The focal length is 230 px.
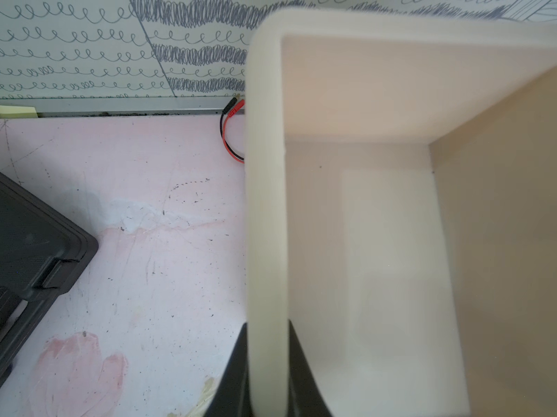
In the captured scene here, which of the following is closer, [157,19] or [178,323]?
[157,19]

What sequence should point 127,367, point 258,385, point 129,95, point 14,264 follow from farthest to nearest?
point 129,95 > point 127,367 > point 14,264 > point 258,385

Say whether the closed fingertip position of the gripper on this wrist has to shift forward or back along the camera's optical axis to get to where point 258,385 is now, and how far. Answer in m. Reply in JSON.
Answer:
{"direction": "back", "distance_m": 0.030}

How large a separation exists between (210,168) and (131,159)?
0.11 meters

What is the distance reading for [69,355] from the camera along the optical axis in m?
0.28

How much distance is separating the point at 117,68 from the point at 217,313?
33.2 centimetres

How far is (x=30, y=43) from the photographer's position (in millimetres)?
249

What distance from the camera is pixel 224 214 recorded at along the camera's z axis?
12.95 inches

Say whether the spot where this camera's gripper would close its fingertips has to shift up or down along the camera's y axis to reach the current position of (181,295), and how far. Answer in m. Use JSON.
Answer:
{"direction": "down", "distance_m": 0.059}

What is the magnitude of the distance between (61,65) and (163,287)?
0.30 m

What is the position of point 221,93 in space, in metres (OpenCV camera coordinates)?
(-0.092, -0.170, 0.363)

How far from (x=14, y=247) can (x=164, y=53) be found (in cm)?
26.2

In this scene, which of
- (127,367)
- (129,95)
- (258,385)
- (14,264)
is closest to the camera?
(258,385)

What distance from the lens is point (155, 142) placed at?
0.33 metres

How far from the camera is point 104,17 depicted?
0.23 m

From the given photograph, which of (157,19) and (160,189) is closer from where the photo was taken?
(157,19)

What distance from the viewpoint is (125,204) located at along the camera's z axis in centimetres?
31.3

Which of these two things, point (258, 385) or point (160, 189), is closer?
point (258, 385)

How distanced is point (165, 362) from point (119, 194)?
0.22 m

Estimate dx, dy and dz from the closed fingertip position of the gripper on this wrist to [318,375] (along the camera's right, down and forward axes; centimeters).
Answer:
(3.1, 5.4, 6.1)

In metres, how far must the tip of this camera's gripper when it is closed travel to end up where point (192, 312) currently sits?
0.25

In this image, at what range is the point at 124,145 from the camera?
1.067ft

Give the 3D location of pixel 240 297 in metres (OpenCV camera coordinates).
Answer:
(-0.052, 0.112, 0.315)

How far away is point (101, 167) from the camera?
1.037 feet

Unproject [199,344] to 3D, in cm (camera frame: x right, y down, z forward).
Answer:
(-10.2, 16.4, 30.0)

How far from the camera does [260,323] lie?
0.226 feet

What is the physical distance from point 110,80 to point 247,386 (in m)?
0.40
